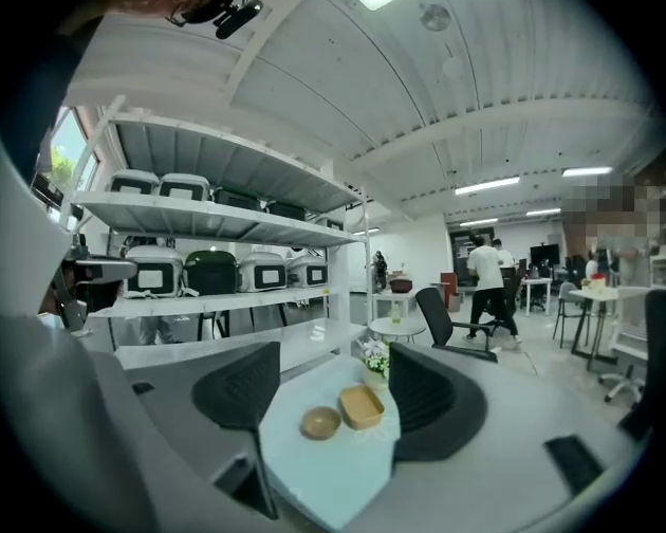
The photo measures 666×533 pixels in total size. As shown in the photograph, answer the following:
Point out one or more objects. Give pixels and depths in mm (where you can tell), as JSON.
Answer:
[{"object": "bowl", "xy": [319, 423]}, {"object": "person", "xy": [486, 282]}, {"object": "container", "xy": [363, 406], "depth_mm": 440}]

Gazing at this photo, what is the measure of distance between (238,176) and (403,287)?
8.147 ft

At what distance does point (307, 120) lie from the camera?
4.658 feet

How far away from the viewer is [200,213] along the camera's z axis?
0.55 meters

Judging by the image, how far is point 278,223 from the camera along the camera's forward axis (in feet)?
2.67

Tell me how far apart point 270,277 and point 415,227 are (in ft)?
15.46

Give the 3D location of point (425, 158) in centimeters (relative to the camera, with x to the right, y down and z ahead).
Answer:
(146.1, -170.0, 201.1)

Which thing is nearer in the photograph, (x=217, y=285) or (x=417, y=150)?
(x=217, y=285)

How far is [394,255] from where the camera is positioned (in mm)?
4900

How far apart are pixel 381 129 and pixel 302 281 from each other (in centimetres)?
204.5

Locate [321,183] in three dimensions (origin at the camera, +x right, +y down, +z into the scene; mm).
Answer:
(-87, -661, 1178)

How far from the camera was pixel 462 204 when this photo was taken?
340.0cm

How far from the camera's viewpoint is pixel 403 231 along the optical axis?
470.0 centimetres

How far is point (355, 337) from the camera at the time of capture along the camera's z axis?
1275 mm

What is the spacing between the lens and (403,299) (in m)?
2.17

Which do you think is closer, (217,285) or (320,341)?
(217,285)

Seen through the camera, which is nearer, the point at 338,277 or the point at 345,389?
the point at 345,389

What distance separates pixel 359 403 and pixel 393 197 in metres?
3.83
